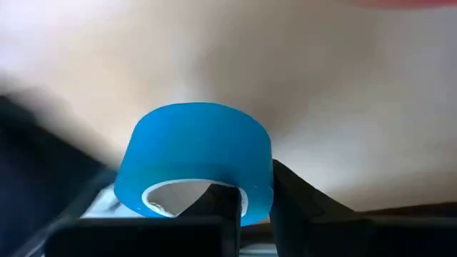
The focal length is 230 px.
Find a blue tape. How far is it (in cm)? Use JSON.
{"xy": [197, 140], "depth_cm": 7.6}
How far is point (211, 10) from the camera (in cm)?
7.8
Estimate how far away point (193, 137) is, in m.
0.077
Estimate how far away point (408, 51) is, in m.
0.065
